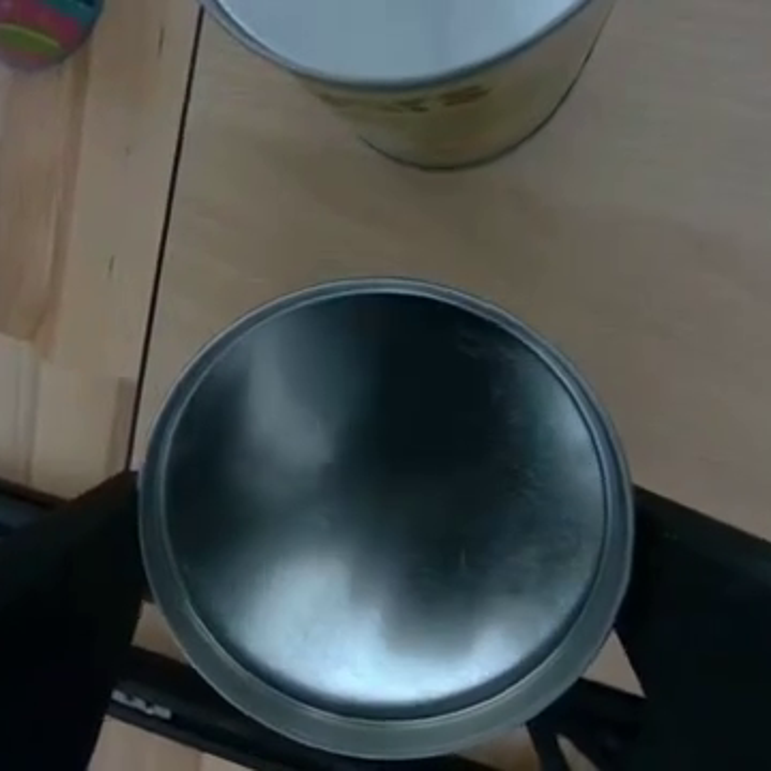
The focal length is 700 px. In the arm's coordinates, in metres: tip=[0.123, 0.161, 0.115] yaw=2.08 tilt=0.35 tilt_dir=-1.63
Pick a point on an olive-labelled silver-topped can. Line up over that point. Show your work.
Olive-labelled silver-topped can: at (448, 73)
Spot straight below the gripper: (385, 513)
Error right in the picture: about 0.010 m
Error up in the picture: about 0.062 m
Picture right, in the arm's axes = (cos(yaw), sin(yaw)) = (cos(2.08), sin(2.08)) = (-0.487, 0.873)
Picture up, in the arm's axes = (-sin(yaw), cos(yaw)) = (-0.873, -0.487)
Move = error right * picture right + error up * picture up = 0.010 * (-0.487, 0.873) + 0.062 * (-0.873, -0.487) = (-0.059, -0.021) m
Target = tip + move = (0.123, 0.161) + (-0.059, -0.021) = (0.064, 0.140) m
Length of the move = sqrt((-0.059)^2 + (-0.021)^2) = 0.063 m
Lined up before the move (within 0.02 m)? 0.063 >= 0.02, so no
